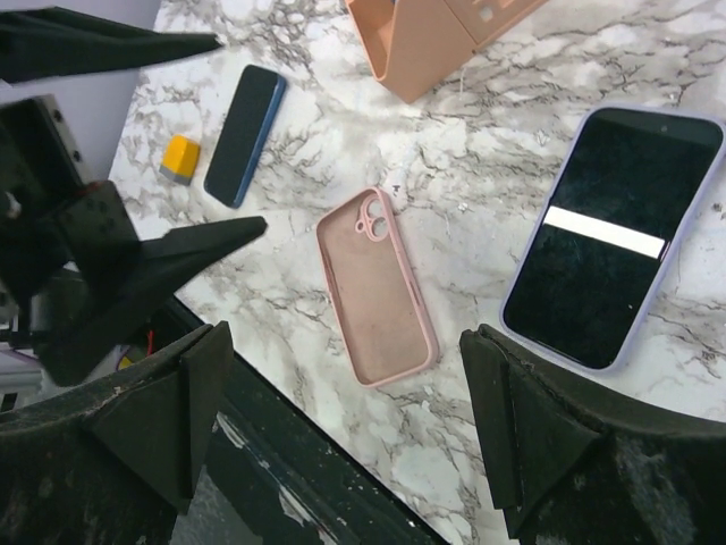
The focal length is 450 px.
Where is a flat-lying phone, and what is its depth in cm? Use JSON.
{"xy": [636, 170], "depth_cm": 24.7}
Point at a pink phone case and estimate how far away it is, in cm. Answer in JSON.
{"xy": [381, 315], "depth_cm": 35.2}
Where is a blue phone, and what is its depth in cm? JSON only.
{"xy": [261, 87], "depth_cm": 45.6}
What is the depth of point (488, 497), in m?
0.291
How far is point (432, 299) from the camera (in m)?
0.330
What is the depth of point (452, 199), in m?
0.328
